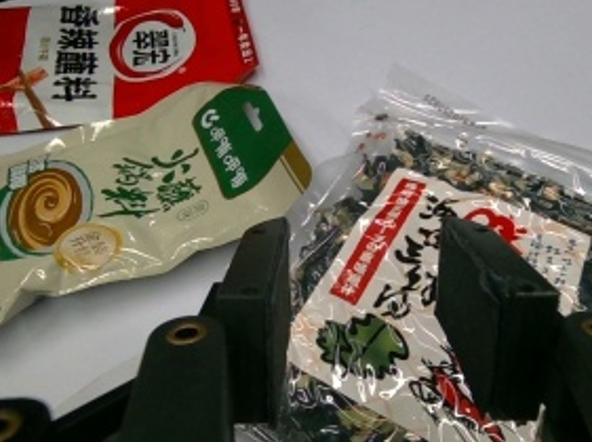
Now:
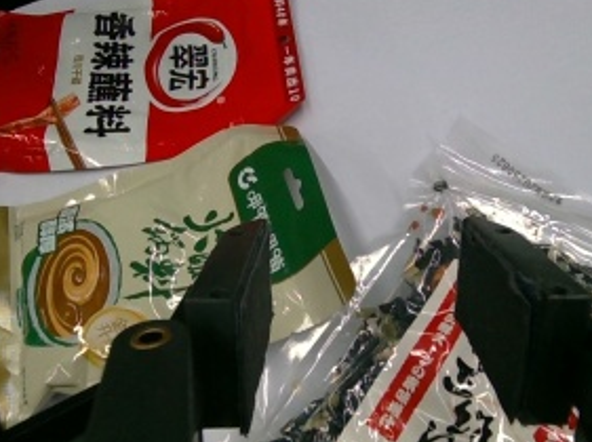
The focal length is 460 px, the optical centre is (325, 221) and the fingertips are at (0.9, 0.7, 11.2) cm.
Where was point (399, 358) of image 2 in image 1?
[354, 239]
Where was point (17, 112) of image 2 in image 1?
out of view
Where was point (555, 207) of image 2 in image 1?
[479, 130]
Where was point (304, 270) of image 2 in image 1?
[265, 178]
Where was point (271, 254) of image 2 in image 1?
[234, 173]
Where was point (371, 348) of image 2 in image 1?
[329, 237]
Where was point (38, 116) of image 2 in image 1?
[7, 84]
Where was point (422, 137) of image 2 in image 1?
[362, 89]
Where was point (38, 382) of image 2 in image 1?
[11, 288]
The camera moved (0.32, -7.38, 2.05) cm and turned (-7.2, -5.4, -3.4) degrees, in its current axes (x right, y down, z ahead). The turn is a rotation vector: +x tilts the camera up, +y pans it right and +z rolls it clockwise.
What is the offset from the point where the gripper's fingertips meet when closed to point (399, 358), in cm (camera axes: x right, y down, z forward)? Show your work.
Match in image 1: (354, 239)
Lens distortion: small
Without the rotation = (354, 239) rotated by (7.2, 5.4, 3.4) degrees = (399, 184)
Shift in y = 184 - 358 = -174 px
Pixels from centre = 184 - 221 = -37 px
Depth = (focal length · move down - pixels from centre · move ahead) / shift = (460 · (-7.38) - (-37) · 2.05) / (-174) = (-3394.8 - (-75.85)) / (-174) = -3318.95 / (-174) = 19.1 cm
Right of the camera = (x - centre x) · depth / focal length = (399 - 325) · 19.1 / 460 = 3.1 cm
Down from the camera = (y - centre y) · depth / focal length = (358 - 221) · 19.1 / 460 = 5.7 cm
From the fingertips = (right, down, depth) - fingertips = (3.1, 5.7, 19.1) - (0.9, 0.7, 11.2) = (2.2, 5.0, 7.9) cm
Would closing now pinch that exact spot? no
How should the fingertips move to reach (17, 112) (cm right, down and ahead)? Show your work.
Match in image 1: out of view, so can't triangulate
Estimated depth ≈ 27.8 cm
Right of the camera ≈ -18.8 cm
Down from the camera ≈ -6.6 cm
From the fingertips = (right, down, depth) - fingertips = (-18.8, -6.6, 27.8) - (0.9, 0.7, 11.2) = (-19.7, -7.3, 16.6) cm
Would closing now pinch that exact spot? no
